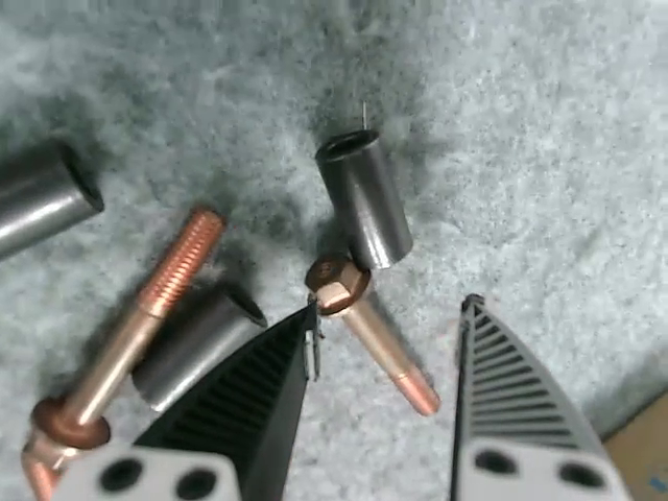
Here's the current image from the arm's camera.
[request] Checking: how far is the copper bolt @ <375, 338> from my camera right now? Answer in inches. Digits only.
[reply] 5.7
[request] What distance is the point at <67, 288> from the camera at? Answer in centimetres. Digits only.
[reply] 11.6
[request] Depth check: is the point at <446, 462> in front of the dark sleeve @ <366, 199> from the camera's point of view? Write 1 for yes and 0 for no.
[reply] 0
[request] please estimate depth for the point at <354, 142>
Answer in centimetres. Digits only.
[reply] 12.1
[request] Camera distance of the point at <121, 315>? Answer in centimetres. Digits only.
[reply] 12.2
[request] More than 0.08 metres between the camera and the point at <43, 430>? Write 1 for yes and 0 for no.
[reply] 1
